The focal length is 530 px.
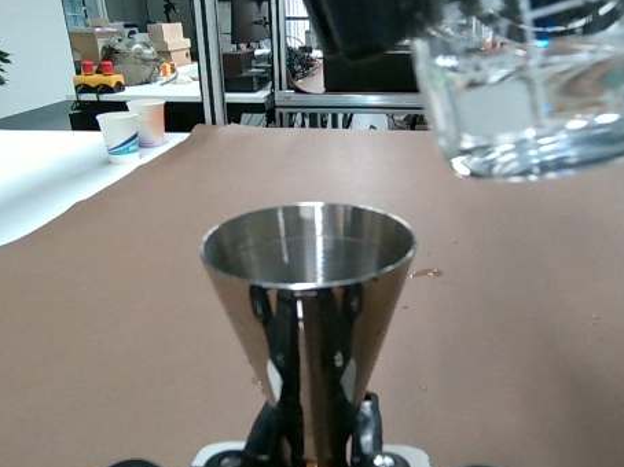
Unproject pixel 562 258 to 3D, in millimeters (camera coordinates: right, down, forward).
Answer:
(269, 27, 551)

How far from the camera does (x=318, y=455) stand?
125mm

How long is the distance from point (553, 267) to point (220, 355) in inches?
13.65

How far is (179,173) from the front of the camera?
89.8 cm

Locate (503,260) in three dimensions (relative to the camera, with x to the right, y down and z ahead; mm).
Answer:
(204, 29, 552)

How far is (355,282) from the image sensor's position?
0.319ft

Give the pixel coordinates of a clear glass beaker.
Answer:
(568, 70)

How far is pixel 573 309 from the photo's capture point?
455mm

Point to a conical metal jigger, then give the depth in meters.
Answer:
(308, 265), 0.134 meters

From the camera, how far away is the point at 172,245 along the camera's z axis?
2.038ft

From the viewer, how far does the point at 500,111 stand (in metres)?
0.141

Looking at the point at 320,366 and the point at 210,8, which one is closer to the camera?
the point at 320,366

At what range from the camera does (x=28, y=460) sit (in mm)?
323

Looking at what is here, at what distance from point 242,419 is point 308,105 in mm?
1501

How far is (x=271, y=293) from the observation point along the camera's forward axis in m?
0.098

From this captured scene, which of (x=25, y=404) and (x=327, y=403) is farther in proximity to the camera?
(x=25, y=404)

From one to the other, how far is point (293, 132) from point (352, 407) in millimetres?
1088

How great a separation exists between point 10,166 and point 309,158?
53.2cm

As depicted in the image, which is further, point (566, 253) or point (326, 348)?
point (566, 253)
